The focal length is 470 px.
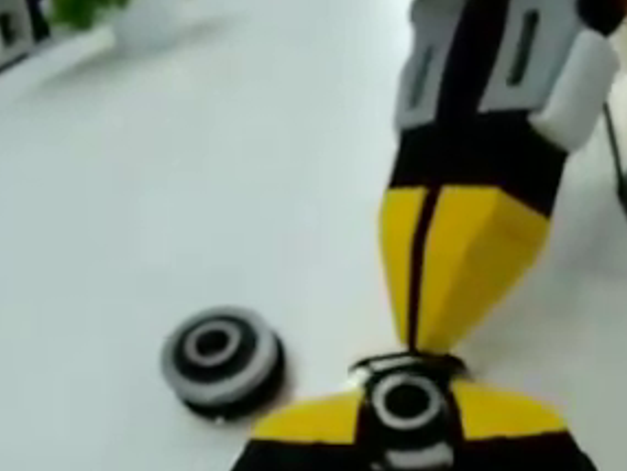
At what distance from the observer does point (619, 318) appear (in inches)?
5.94

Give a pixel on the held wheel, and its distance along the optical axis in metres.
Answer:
[410,414], 0.128 metres

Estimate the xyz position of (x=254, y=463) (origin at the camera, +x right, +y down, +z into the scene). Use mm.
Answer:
(-12, 42, 79)

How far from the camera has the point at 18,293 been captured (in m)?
0.231

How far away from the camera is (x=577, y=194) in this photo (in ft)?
0.710

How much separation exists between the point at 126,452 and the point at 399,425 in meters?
0.099

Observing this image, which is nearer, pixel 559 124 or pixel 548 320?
pixel 559 124

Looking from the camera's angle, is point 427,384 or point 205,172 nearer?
point 427,384

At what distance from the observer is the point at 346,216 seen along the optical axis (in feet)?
0.787

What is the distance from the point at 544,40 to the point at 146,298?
19.6 centimetres

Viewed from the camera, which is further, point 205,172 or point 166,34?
point 166,34

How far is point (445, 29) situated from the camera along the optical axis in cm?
14.8

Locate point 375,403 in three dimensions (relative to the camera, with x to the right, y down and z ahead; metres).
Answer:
(0.016, 0.049, 0.129)

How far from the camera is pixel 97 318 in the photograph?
0.678ft

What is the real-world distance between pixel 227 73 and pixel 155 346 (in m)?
0.382

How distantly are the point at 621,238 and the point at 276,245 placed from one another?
0.546 feet

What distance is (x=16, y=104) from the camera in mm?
611

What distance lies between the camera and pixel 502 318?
0.167 m
